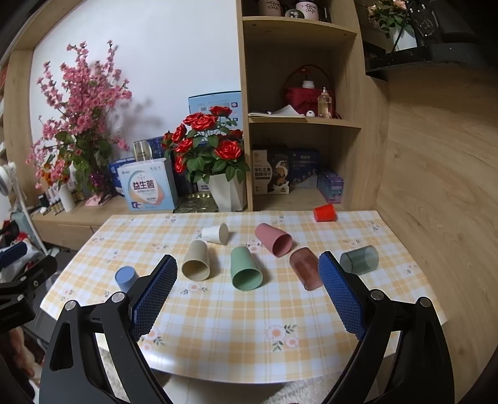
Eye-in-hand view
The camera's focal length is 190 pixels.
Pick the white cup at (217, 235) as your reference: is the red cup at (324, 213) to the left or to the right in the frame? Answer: right
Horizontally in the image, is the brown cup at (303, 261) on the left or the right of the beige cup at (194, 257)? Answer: right
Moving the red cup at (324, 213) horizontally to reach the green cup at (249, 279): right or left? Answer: left
